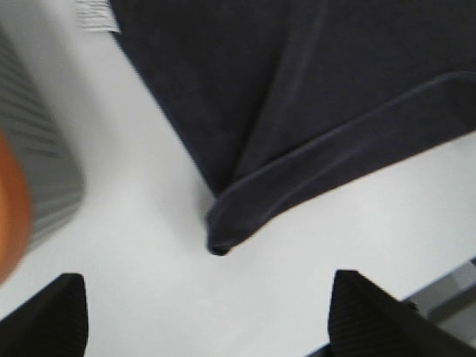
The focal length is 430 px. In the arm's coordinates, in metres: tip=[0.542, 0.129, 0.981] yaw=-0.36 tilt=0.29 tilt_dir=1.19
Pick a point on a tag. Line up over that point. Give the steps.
Tag: at (95, 15)
Going straight down, the gripper lands at: (199, 204)
Error right in the picture ≈ -0.088 m
Error up in the picture ≈ 0.155 m
Picture right, in the arm's axes = (cos(yaw), sin(yaw)) = (cos(-0.36), sin(-0.36)) = (0.936, -0.352)
Picture up, in the arm's axes = (-sin(yaw), cos(yaw)) = (0.352, 0.936)
Move = error right · picture right + error up · picture up = -0.088 · (0.936, -0.352) + 0.155 · (0.352, 0.936) = (-0.028, 0.176) m
Target = tip + move = (0.542, 0.129) + (-0.028, 0.176) = (0.514, 0.305) m
Distance to move = √((-0.028)² + 0.176²) = 0.178 m
Lined up already (within 0.02 m)? 0.178 ≥ 0.02, so no
